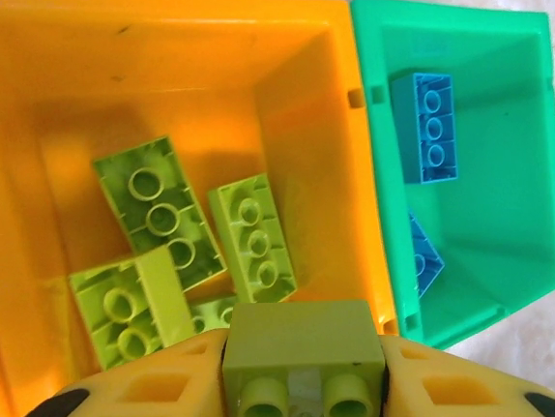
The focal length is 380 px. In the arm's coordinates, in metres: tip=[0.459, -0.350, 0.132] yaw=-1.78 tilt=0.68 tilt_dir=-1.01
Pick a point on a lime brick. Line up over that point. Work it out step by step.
Lime brick: at (300, 338)
Where the gripper would land: (306, 352)
Offset right in the picture ≈ -0.009 m
Offset up in the picture ≈ 0.008 m
Picture right, in the arm's axes = (cos(yaw), sin(yaw)) = (cos(-1.78), sin(-1.78)) = (-0.208, -0.978)
Picture up, in the arm's axes = (-sin(yaw), cos(yaw)) = (0.978, -0.208)
Move = offset right × picture right + offset up × picture up = -0.009 × (-0.208, -0.978) + 0.008 × (0.978, -0.208) = (0.010, 0.007) m
Goal = tip + move = (0.459, -0.350) + (0.010, 0.007) = (0.469, -0.343) m
Length of the move = √(0.010² + 0.007²) = 0.012 m
Lined up before moving (within 0.02 m)? 0.012 < 0.02, so yes
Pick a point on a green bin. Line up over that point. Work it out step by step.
Green bin: at (503, 258)
Where the gripper would land: (306, 352)
Offset right in the picture ≈ 0.172 m
Offset up in the picture ≈ 0.006 m
Picture right, in the arm's axes = (cos(yaw), sin(yaw)) = (cos(-1.78), sin(-1.78)) = (-0.208, -0.978)
Picture up, in the arm's axes = (-sin(yaw), cos(yaw)) = (0.978, -0.208)
Move = offset right × picture right + offset up × picture up = 0.172 × (-0.208, -0.978) + 0.006 × (0.978, -0.208) = (-0.030, -0.169) m
Goal = tip + move = (0.459, -0.350) + (-0.030, -0.169) = (0.429, -0.519) m
Length of the move = √((-0.030)² + (-0.169)²) = 0.172 m
Lined up before moving (within 0.02 m)? 0.172 ≥ 0.02, so no
